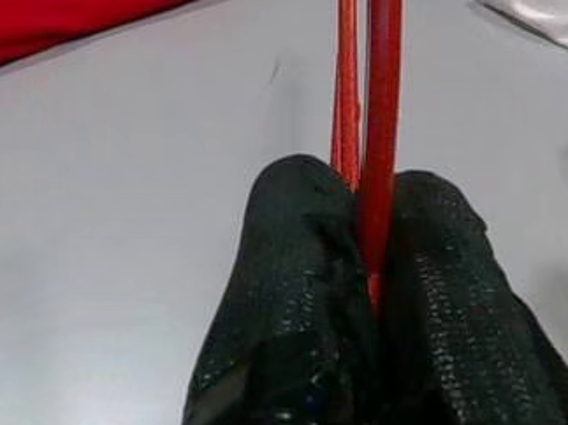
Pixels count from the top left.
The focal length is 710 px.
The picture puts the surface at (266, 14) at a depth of forty-nine centimetres.
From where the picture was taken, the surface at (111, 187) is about thirty-four centimetres away.
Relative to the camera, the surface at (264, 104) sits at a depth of thirty-nine centimetres.
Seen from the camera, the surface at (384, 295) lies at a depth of seven centimetres.
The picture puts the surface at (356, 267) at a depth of seven centimetres.
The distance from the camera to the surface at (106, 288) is twenty-eight centimetres.
